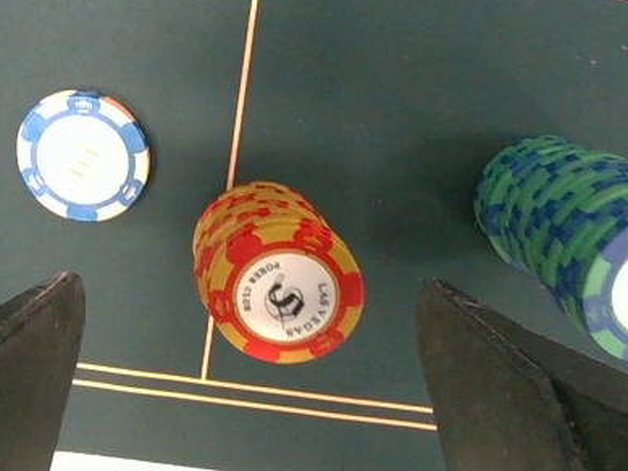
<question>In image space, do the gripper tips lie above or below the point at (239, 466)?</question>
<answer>above</answer>
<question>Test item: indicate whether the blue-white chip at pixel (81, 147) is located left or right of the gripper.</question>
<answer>left</answer>
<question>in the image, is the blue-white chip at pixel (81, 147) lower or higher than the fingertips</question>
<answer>higher</answer>
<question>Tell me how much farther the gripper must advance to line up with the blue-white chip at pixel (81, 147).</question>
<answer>0.056 m</answer>
